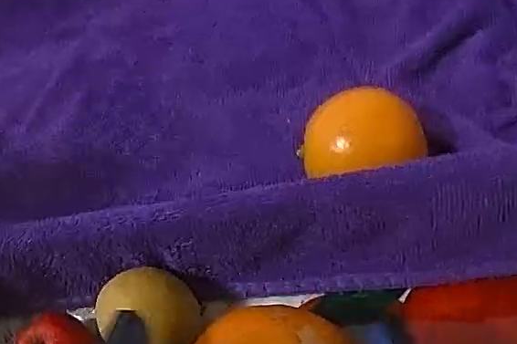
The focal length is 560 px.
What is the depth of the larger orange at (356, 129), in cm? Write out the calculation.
True span ≈ 3.2 cm
Opposite edges: (303, 139), (419, 119)
Apparent span = √((419 - 303)² + (139 - 119)²) = 118 px
Distance from the camera = focal length × true span / apparent span = 560 × 3.2 / 118 = 15.2 cm
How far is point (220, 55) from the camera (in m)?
0.230
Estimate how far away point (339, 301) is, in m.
0.147
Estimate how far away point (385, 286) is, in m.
0.142
